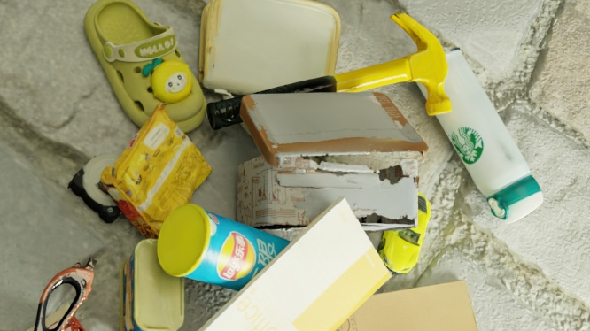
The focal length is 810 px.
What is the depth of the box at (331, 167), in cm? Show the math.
Edge pixels: (239, 167), (418, 167)
Actual size across the view ~ 19.6 cm
Size in pixels = 418 - 239 = 179 px
Distance from the camera = focal length * actual size / size in pixels = 810 * 19.6 / 179 = 88.7 cm
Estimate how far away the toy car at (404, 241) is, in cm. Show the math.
Edge pixels: (418, 193), (392, 272)
Actual size across the view ~ 9.9 cm
Size in pixels = sqrt((418 - 392)**2 + (272 - 193)**2) = 83 px
Distance from the camera = focal length * actual size / size in pixels = 810 * 9.9 / 83 = 96.6 cm
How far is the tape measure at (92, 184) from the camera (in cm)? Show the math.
Edge pixels: (105, 154), (105, 222)
Actual size across the view ~ 7.5 cm
Size in pixels = 222 - 154 = 68 px
Distance from the camera = focal length * actual size / size in pixels = 810 * 7.5 / 68 = 89.3 cm
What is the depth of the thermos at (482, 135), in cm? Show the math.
Edge pixels: (445, 50), (538, 208)
Actual size across the view ~ 22.9 cm
Size in pixels = sqrt((538 - 445)**2 + (208 - 50)**2) = 183 px
Distance from the camera = focal length * actual size / size in pixels = 810 * 22.9 / 183 = 101.4 cm
